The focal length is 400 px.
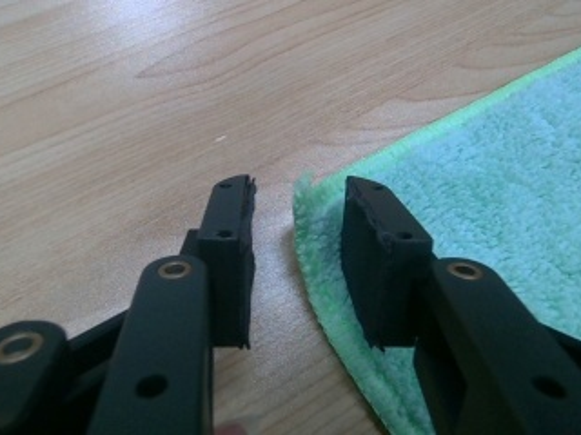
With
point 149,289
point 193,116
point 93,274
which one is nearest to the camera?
point 149,289

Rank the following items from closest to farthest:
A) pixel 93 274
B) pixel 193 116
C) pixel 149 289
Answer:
pixel 149 289 → pixel 93 274 → pixel 193 116

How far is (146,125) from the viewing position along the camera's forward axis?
12.5 centimetres

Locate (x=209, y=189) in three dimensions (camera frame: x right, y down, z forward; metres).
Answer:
(-0.024, -0.008, 0.118)

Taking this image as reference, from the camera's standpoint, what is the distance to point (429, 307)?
0.073 meters

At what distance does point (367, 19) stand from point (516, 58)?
0.191 ft

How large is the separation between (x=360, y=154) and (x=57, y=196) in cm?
9.3

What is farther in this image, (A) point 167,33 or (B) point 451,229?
(A) point 167,33

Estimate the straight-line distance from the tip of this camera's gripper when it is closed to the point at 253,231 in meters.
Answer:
0.015

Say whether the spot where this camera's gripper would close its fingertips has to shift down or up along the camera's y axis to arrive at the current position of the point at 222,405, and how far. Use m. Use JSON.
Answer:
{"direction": "down", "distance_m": 0.043}

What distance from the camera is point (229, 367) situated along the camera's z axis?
0.098 meters

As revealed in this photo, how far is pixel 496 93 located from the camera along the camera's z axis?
14.4 centimetres

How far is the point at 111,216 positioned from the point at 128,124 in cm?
3.3

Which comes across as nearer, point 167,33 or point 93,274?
point 93,274

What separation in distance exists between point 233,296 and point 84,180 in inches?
2.68

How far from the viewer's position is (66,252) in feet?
0.347

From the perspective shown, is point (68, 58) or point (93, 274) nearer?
point (93, 274)

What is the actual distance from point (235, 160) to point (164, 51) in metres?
0.052

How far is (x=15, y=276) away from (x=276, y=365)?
0.074 metres

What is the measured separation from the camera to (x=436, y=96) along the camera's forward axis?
0.141m

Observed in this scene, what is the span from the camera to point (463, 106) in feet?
0.459

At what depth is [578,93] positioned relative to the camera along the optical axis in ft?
0.482

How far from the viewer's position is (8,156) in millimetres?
116

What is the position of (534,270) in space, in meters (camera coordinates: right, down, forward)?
(0.062, 0.014, 0.102)

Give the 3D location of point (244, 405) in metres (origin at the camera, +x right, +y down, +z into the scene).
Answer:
(-0.011, 0.046, 0.095)

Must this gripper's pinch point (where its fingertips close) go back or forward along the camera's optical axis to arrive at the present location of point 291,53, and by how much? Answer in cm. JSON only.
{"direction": "forward", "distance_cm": 3.1}

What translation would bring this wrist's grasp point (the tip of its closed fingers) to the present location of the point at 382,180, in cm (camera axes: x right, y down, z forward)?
(2.2, -1.3, 0.4)
